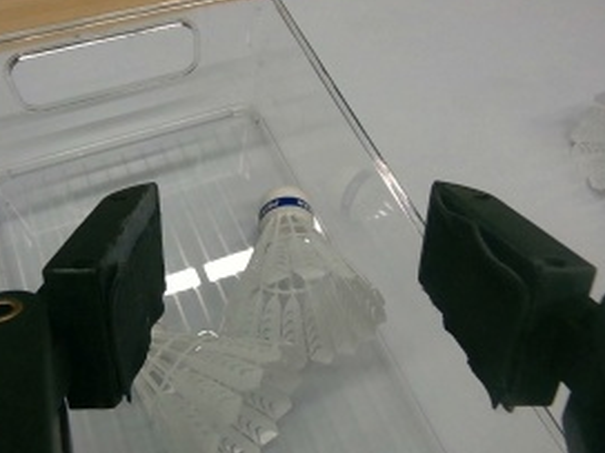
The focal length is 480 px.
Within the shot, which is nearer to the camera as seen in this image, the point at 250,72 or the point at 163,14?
the point at 163,14

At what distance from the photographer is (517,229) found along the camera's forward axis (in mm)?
90

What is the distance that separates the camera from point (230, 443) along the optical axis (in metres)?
0.19

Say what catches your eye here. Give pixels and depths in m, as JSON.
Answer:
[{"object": "blue-banded cork", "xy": [285, 205], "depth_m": 0.219}]

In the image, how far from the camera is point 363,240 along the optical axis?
0.836ft

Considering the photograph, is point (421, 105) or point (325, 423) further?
point (421, 105)

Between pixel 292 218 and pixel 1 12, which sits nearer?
pixel 292 218

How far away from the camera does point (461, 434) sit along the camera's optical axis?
0.22m

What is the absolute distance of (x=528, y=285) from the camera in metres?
0.08

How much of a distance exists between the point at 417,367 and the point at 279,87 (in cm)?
17.9

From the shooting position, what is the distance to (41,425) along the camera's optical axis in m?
0.05

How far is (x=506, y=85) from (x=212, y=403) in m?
0.28

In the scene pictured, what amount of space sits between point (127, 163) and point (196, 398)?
148 mm

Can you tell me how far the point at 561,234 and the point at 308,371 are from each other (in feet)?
0.54

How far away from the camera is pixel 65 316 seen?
0.07m

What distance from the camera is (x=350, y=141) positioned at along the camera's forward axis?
7.55 inches

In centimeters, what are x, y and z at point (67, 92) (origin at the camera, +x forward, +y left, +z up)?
(26.9, 13.6, 7.8)

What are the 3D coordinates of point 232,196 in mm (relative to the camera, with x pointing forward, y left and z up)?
(253, 37, 16)
